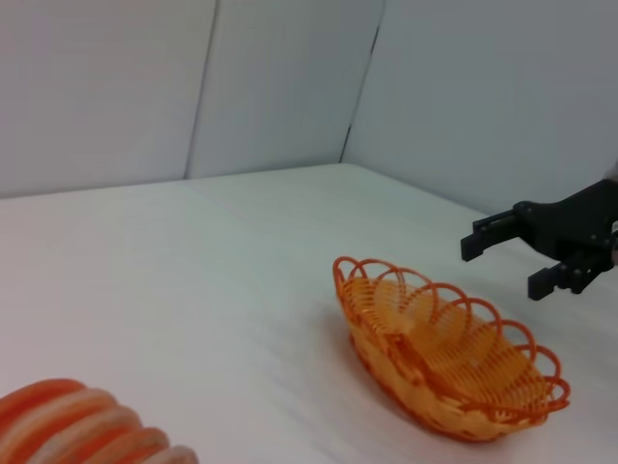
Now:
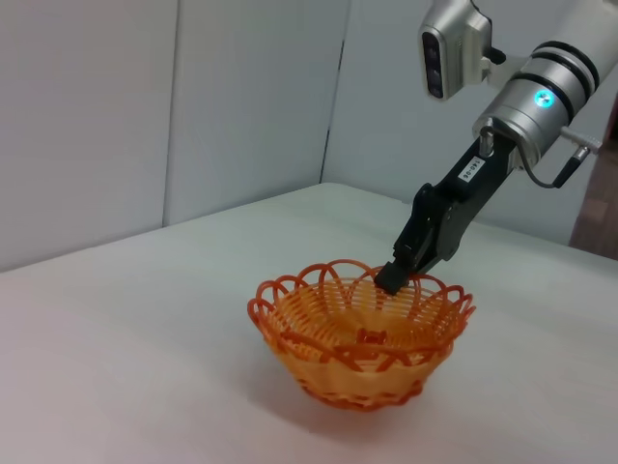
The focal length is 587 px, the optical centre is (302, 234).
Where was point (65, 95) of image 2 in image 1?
[108, 34]
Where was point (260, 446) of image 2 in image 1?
[259, 372]
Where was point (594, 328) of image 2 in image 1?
[591, 323]
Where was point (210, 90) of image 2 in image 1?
[245, 53]
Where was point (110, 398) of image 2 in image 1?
[123, 314]
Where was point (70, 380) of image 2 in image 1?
[87, 294]
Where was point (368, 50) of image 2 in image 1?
[403, 38]
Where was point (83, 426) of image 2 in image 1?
[96, 333]
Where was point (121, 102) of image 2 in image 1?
[159, 51]
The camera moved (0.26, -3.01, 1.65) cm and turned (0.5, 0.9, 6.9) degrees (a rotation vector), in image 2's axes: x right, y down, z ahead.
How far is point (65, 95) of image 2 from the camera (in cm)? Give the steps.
Match in image 1: (108, 34)
Lens distortion: small
Without the rotation = (108, 34) rotated by (-0.5, -0.9, -6.9) degrees = (76, 64)
Disparity in y = 64 - 95 = -31 px
Pixels from centre = 64 - 234 = -170 px
Depth = (focal length * move down - pixels from centre * move ahead) / disparity = (587 * (-3.01) - (-170) * 1.65) / (-31) = (-1766.87 - (-280.5)) / (-31) = -1486.37 / (-31) = 47.9 cm
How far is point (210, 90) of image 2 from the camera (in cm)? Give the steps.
Match in image 1: (245, 53)
Lens distortion: small
Without the rotation = (245, 53) rotated by (-0.5, -0.9, -6.9) degrees = (215, 67)
Disparity in y = 67 - 90 = -23 px
Pixels from centre = 67 - 234 = -167 px
Depth = (focal length * move down - pixels from centre * move ahead) / disparity = (587 * (-3.01) - (-167) * 1.65) / (-23) = (-1766.87 - (-275.55)) / (-23) = -1491.32 / (-23) = 64.8 cm
